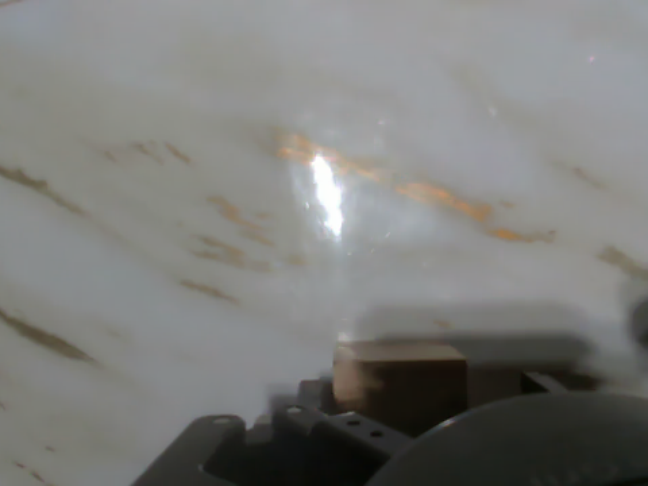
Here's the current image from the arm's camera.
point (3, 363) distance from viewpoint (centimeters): 28.2
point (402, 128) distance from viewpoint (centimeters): 27.0
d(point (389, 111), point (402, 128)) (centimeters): 1.0
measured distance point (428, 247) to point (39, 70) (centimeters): 19.6
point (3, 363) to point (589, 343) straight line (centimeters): 26.3
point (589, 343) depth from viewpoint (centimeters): 26.3
